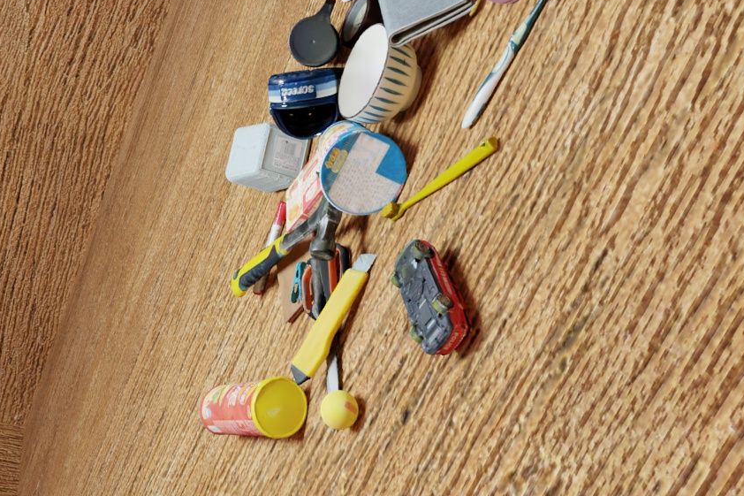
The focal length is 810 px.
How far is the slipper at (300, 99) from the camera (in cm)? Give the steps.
Opposite edges: (269, 104), (337, 104)
True span across the line of sight ≈ 9.0 cm
Span in pixels = 337 - 269 = 68 px
Depth = focal length · true span / span in pixels = 810 · 9.0 / 68 = 107.2 cm
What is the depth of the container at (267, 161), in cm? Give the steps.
Opposite edges: (231, 147), (302, 167)
True span across the line of sight ≈ 11.2 cm
Span in pixels = √((302 - 231)² + (167 - 147)²) = 74 px
Depth = focal length · true span / span in pixels = 810 · 11.2 / 74 = 122.6 cm
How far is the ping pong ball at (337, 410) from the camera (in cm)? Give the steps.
Opposite edges: (339, 389), (339, 430)
True span across the line of sight ≈ 4.3 cm
Span in pixels = 430 - 389 = 41 px
Depth = focal length · true span / span in pixels = 810 · 4.3 / 41 = 85.0 cm
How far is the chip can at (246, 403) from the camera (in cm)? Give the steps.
Opposite edges: (201, 401), (307, 409)
True span across the line of sight ≈ 13.7 cm
Span in pixels = √((307 - 201)² + (409 - 401)²) = 106 px
Depth = focal length · true span / span in pixels = 810 · 13.7 / 106 = 104.7 cm
